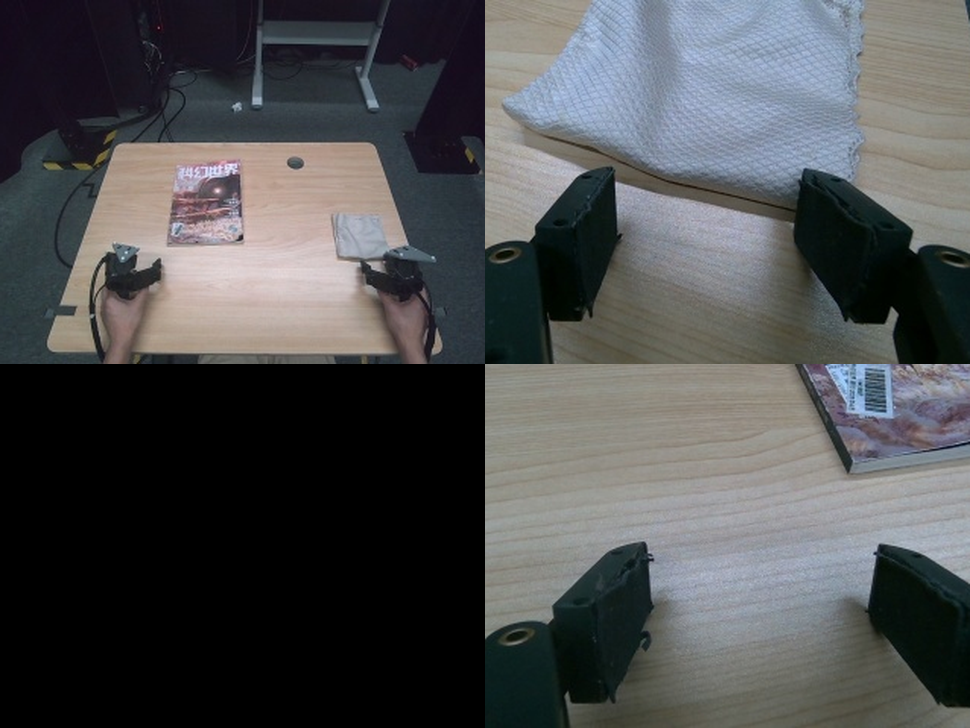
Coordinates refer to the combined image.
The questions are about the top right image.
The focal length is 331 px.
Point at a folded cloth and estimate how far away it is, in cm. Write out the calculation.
Position in the image: (708, 91)
Edge pixels: (503, 104), (855, 104)
Apparent span = 855 - 503 = 352 px
True span: about 13.4 cm
Depth = focal length * true span / apparent span = 331 * 13.4 / 352 = 12.6 cm
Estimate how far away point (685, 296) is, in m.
0.097
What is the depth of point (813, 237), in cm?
8.3
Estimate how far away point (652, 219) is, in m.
0.109
